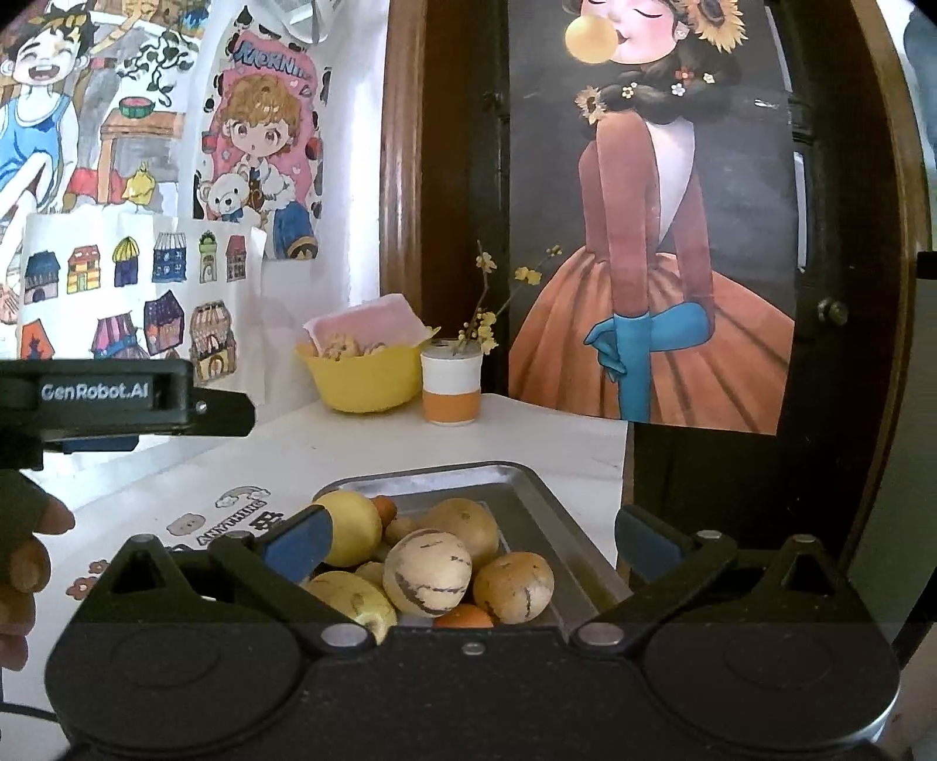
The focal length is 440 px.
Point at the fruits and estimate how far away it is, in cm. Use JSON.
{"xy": [428, 572], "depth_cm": 20.9}
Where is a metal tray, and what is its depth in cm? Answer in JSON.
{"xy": [529, 476], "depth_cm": 40.1}
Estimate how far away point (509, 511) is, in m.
0.37
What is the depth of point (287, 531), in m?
0.10
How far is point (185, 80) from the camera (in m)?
0.33
